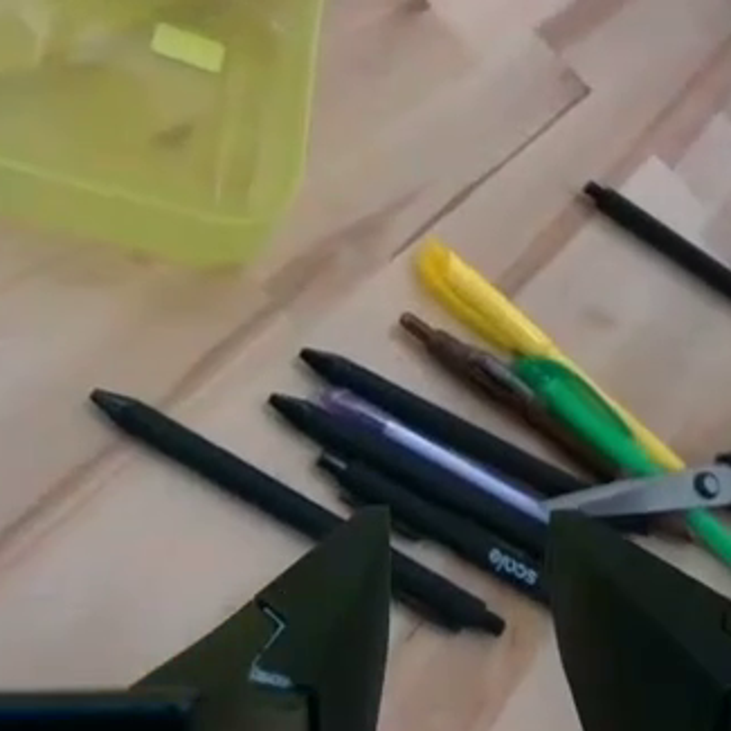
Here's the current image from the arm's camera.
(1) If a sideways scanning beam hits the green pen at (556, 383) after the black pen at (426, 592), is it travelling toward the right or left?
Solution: right
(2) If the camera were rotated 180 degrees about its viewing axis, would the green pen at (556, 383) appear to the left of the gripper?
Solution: yes
